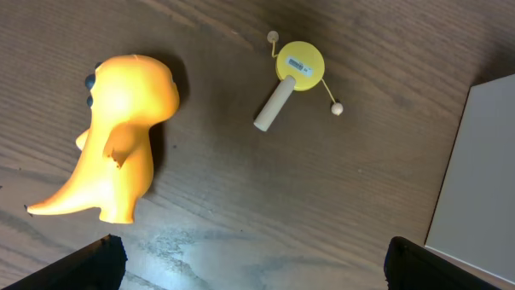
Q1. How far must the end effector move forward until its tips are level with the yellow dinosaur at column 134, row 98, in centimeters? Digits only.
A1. 14.0

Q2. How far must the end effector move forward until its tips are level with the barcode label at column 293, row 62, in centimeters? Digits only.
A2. 21.8

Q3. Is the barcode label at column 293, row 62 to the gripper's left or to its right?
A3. right

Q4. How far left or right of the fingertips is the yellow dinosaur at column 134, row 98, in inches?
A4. left by 3.6

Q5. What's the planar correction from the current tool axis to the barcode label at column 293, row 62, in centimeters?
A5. right by 4.2 and up by 3.2

